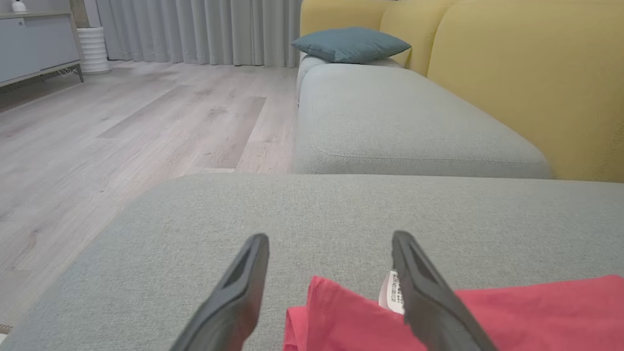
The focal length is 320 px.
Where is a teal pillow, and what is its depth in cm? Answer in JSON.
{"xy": [353, 45], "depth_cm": 157.3}
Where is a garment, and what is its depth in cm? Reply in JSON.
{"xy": [623, 348], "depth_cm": 22.1}
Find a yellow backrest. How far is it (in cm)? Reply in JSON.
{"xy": [605, 71], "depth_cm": 61.0}
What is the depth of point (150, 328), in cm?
23.9
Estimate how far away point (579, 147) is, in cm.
67.1
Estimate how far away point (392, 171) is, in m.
0.645
